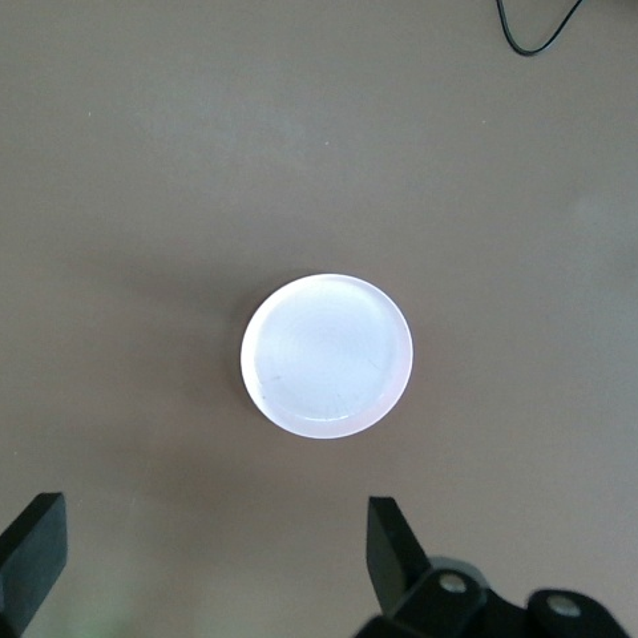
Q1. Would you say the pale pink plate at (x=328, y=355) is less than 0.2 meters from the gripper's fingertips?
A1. No.

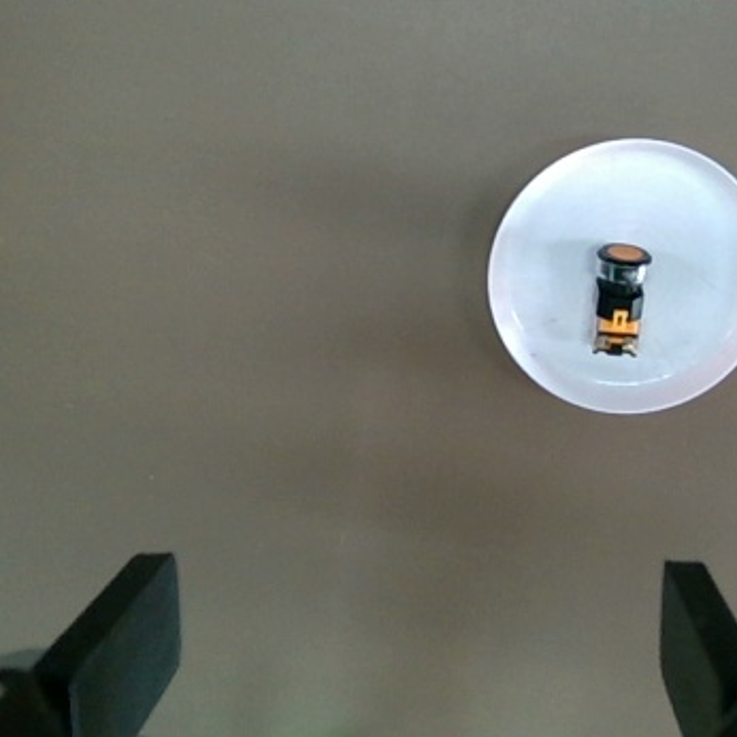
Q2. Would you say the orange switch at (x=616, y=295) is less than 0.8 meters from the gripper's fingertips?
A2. Yes.

